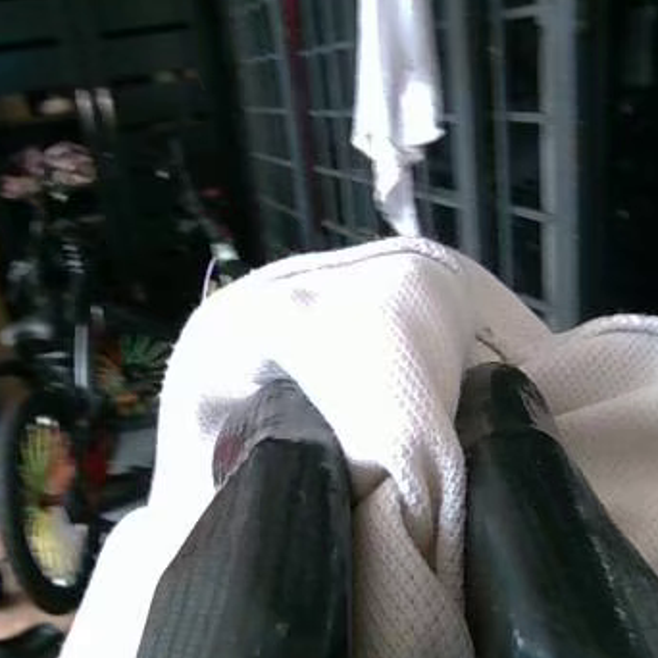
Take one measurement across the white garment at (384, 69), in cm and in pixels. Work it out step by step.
Actual size ~ 11.3 cm
Endpoints: (356, 73), (436, 64)
Size in the image = sqrt((436 - 356)**2 + (73 - 64)**2) = 81 px
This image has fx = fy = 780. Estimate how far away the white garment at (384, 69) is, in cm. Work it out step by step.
Distance = focal length * actual size / size in the image = 780 * 11.3 / 81 = 108.8 cm
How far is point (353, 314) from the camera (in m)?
0.081
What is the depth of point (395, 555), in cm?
6.6
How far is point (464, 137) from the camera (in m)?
1.027
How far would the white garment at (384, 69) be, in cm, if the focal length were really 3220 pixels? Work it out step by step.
Distance = focal length * actual size / size in the image = 3220 * 11.3 / 81 = 449.2 cm
